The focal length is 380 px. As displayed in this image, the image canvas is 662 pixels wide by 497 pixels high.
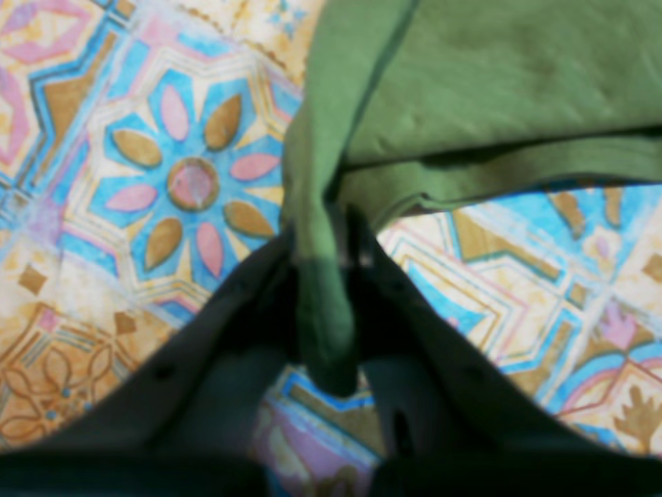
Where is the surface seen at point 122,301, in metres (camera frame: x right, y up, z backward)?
(-0.070, -0.018, -0.125)

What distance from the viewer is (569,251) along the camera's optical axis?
12.2cm

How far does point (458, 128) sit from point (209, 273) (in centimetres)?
9.1

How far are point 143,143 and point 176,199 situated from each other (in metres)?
0.022

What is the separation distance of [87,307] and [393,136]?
0.378ft

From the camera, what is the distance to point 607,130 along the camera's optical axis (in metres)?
0.116

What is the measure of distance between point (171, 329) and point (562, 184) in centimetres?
13.8

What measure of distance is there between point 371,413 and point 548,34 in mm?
133

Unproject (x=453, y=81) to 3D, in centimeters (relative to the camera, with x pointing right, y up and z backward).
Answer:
(3.7, 5.1, -11.5)

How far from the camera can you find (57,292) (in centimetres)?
12.6

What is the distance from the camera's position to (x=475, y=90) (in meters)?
0.114

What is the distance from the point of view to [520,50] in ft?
0.379

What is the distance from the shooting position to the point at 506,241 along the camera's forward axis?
12.3 cm

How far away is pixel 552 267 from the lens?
12.2 cm

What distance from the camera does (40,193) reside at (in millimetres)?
127

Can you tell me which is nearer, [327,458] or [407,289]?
[407,289]

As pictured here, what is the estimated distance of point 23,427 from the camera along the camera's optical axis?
12.6 cm

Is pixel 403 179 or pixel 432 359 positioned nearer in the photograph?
pixel 432 359

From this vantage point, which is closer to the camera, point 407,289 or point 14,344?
point 407,289

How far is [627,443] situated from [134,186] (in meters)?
0.183

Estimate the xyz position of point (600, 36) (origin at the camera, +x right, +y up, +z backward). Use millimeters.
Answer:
(84, 66, -117)
